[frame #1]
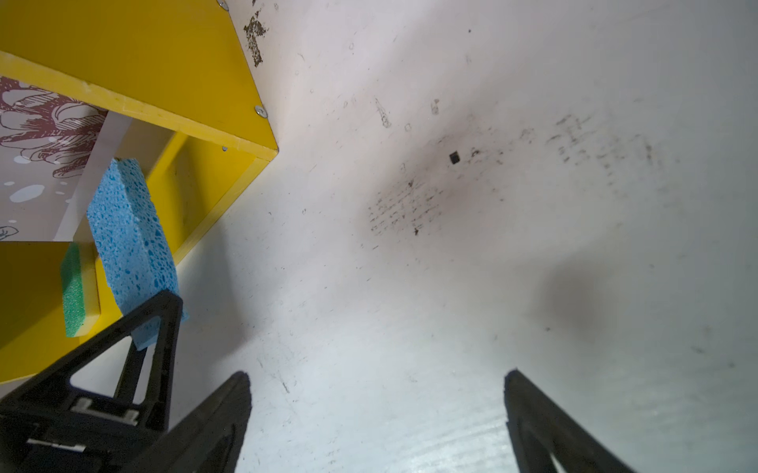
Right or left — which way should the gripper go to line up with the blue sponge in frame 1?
Left.
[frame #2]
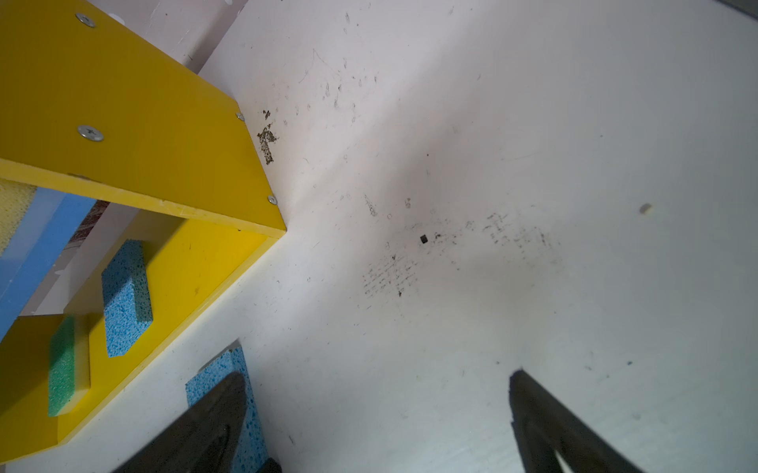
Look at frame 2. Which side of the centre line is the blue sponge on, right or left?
Left.
